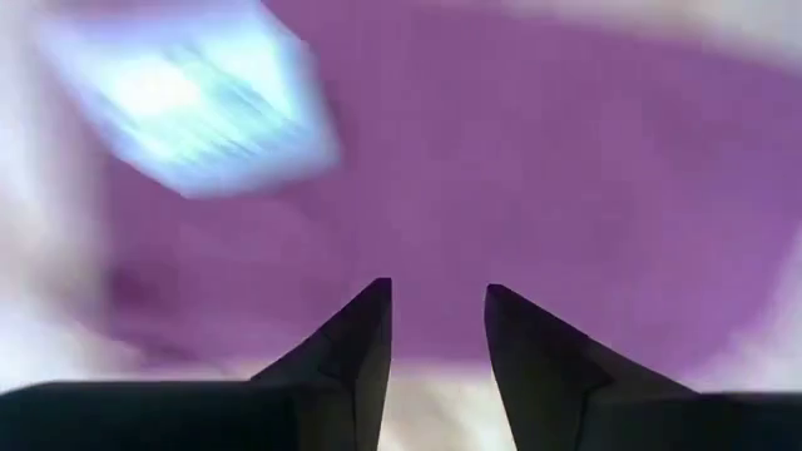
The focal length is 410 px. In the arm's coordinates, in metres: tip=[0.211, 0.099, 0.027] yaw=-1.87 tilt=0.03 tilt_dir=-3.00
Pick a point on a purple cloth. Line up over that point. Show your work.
Purple cloth: at (539, 163)
Where the gripper would land: (430, 243)
Error right in the picture ≈ 0.036 m
Error up in the picture ≈ 0.027 m
Picture right, in the arm's axes = (cos(yaw), sin(yaw)) = (cos(-1.87), sin(-1.87)) = (-0.295, -0.956)
Picture up, in the arm's axes = (-sin(yaw), cos(yaw)) = (0.956, -0.295)
Move = error right × picture right + error up × picture up = 0.036 × (-0.295, -0.956) + 0.027 × (0.956, -0.295) = (0.015, -0.042) m
Target = tip + move = (0.211, 0.099) + (0.015, -0.042) = (0.226, 0.057) m
Distance to move = √(0.015² + (-0.042)²) = 0.045 m
Lined up before moving (within 0.02 m)? 0.045 ≥ 0.02, so no
